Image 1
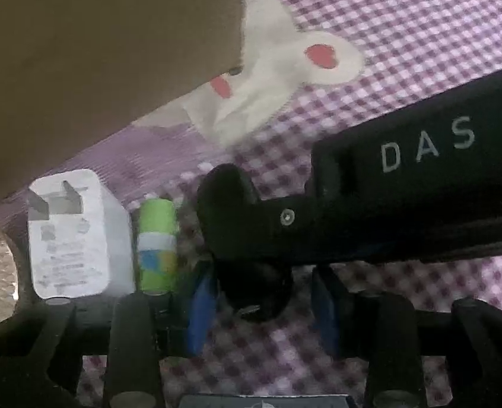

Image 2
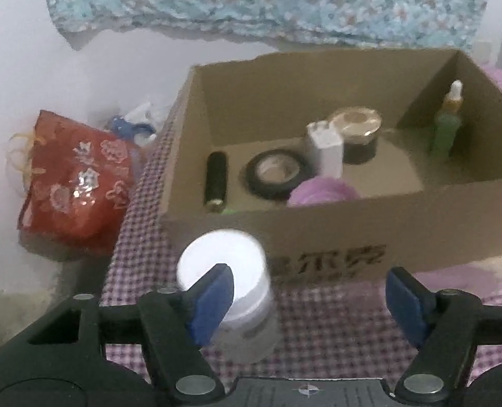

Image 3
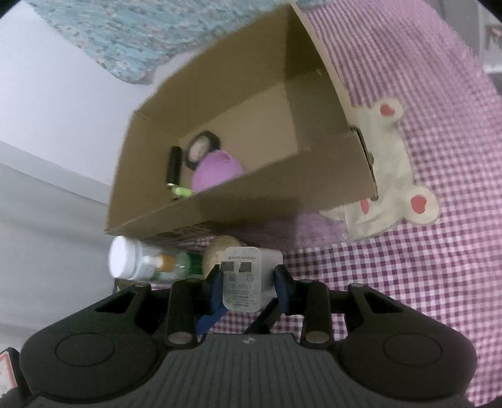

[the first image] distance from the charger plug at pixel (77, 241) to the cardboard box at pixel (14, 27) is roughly 6.9 cm
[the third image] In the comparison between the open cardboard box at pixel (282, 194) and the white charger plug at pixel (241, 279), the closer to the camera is the white charger plug.
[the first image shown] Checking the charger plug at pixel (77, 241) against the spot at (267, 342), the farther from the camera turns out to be the spot at (267, 342).
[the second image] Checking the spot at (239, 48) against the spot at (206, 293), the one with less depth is the spot at (206, 293).
